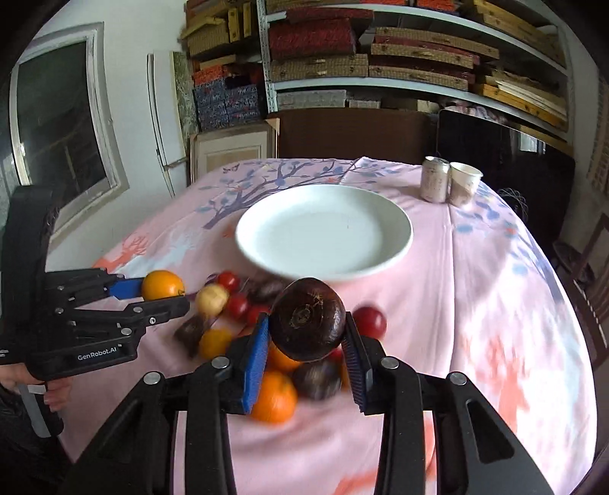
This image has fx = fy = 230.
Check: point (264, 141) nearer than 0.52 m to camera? No.
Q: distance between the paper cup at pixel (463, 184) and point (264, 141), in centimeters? 113 cm.
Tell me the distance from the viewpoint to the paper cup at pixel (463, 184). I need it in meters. 0.38 m.
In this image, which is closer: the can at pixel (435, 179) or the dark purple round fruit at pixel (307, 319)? The dark purple round fruit.
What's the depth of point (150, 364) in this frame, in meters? 0.20 m.
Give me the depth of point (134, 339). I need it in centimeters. 11 cm.
